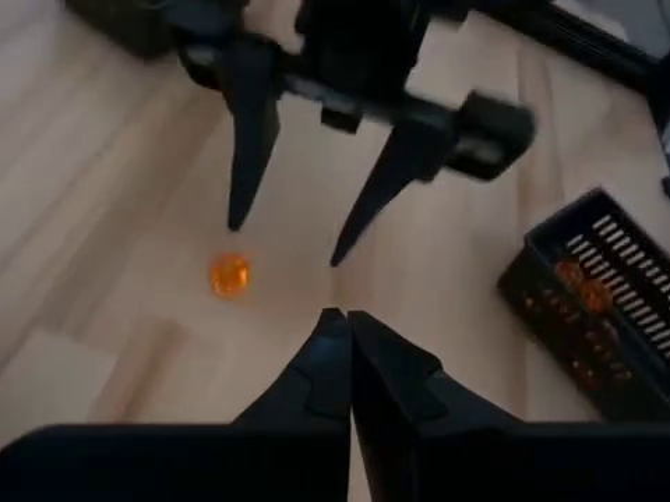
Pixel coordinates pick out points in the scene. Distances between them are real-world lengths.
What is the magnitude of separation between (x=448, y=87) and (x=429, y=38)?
0.08 metres

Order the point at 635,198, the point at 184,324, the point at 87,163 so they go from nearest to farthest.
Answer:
the point at 184,324
the point at 87,163
the point at 635,198

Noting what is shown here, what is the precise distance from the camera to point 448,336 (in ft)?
0.96

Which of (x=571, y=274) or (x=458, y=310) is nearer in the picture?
(x=458, y=310)

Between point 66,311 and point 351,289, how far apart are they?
0.518ft

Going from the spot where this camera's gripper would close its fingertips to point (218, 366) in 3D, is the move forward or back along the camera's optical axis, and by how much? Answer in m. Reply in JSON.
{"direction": "forward", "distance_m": 0.120}

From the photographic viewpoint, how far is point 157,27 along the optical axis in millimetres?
300

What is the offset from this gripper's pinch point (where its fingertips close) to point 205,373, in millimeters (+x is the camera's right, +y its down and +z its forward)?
(-71, 42, 116)

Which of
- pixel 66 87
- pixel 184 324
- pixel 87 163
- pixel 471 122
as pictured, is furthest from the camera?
pixel 66 87

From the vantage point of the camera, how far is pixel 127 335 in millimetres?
221

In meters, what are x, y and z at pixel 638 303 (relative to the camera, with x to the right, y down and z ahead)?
(0.225, 0.039, 0.344)

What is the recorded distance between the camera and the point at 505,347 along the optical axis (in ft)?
1.00

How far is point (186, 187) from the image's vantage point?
0.28 metres

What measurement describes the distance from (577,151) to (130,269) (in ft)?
1.45

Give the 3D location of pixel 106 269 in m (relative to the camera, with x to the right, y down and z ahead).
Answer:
(-0.121, 0.010, 0.233)

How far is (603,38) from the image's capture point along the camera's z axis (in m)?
0.61

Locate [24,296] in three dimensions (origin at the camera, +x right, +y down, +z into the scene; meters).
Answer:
(-0.152, 0.022, 0.212)

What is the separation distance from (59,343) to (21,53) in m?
0.20

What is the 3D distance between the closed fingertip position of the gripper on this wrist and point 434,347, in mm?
188

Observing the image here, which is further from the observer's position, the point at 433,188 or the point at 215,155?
the point at 433,188

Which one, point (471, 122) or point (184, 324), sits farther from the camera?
point (184, 324)

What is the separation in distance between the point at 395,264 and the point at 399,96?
0.12 m

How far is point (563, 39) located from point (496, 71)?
0.510ft

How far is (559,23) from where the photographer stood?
23.27 inches

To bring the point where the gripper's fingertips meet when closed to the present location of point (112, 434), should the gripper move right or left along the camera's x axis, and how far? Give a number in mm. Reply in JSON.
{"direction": "left", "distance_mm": 22}

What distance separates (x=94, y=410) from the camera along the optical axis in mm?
199

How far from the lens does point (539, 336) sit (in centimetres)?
31.4
